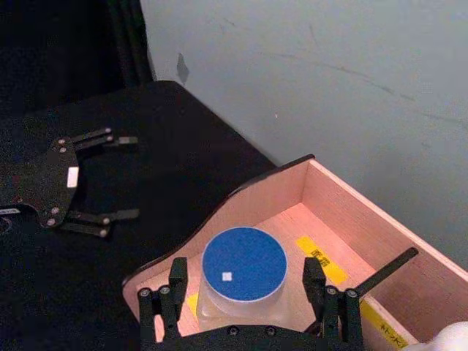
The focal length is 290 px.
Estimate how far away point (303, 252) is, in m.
0.248
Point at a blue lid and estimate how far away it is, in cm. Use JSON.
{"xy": [244, 261], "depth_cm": 17.1}
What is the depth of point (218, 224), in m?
0.239
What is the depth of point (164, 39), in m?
0.693
